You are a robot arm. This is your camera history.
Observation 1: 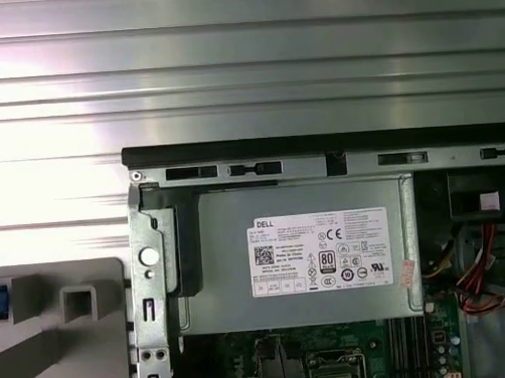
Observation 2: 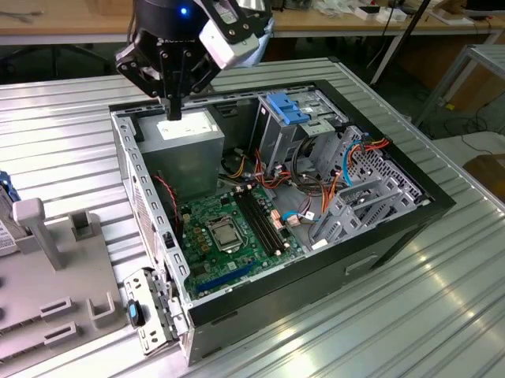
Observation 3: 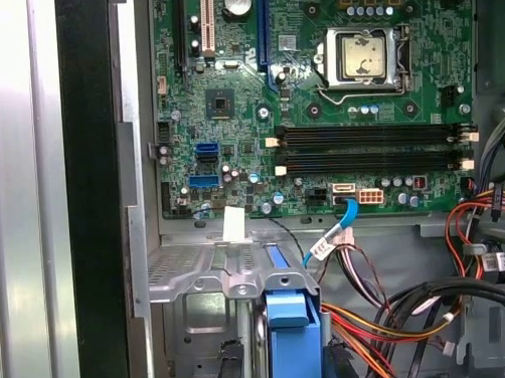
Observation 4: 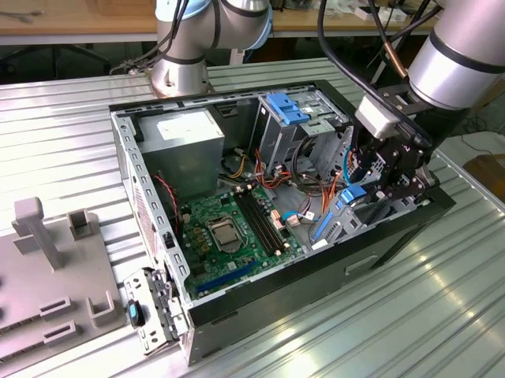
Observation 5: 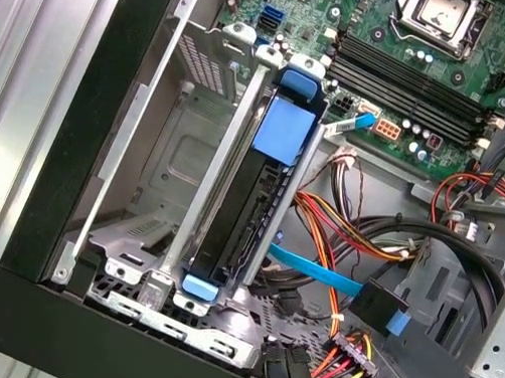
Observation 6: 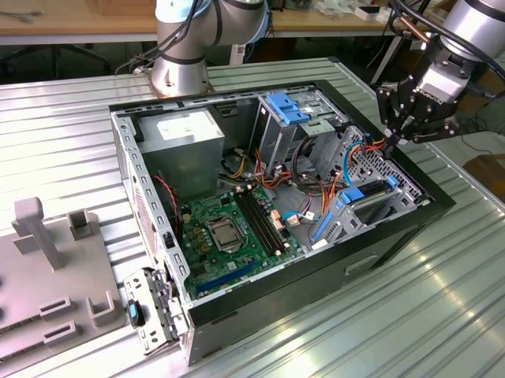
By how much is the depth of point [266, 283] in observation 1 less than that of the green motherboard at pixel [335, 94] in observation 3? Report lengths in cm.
9.6 cm.

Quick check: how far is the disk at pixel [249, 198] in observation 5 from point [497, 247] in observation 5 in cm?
Approx. 18.7 cm.

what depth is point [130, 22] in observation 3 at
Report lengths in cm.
Approx. 15.4 cm.

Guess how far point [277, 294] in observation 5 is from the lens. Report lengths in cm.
Approx. 28.3 cm.

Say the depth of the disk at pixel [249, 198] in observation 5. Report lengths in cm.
Approx. 19.0 cm.

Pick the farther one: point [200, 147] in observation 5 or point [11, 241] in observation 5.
Point [200, 147] in observation 5.

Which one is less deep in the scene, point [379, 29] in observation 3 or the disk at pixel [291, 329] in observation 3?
The disk at pixel [291, 329] in observation 3.

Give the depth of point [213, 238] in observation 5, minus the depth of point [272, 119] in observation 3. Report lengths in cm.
-11.6 cm.

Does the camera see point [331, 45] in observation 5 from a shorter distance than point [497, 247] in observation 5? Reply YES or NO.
NO.

